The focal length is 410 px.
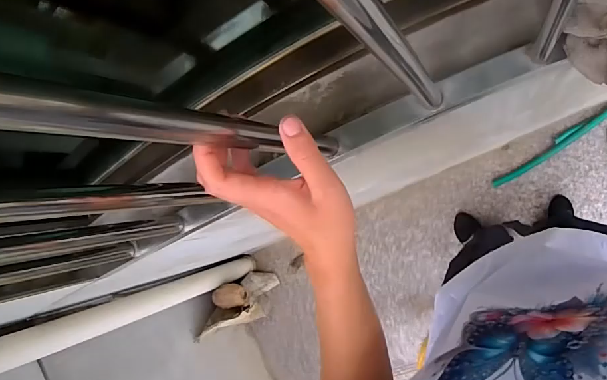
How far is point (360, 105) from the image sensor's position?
1.516 feet

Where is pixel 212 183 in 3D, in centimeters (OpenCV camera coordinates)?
(-6.3, -0.4, 27.8)

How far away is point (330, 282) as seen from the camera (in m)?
0.33

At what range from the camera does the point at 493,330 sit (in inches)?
11.58

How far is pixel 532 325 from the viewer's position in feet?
0.92

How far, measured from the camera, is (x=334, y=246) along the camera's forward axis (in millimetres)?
310

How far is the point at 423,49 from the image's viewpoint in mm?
423

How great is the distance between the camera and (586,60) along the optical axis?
28.2 cm

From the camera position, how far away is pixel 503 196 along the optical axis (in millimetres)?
1303

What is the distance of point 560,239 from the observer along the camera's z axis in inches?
15.76
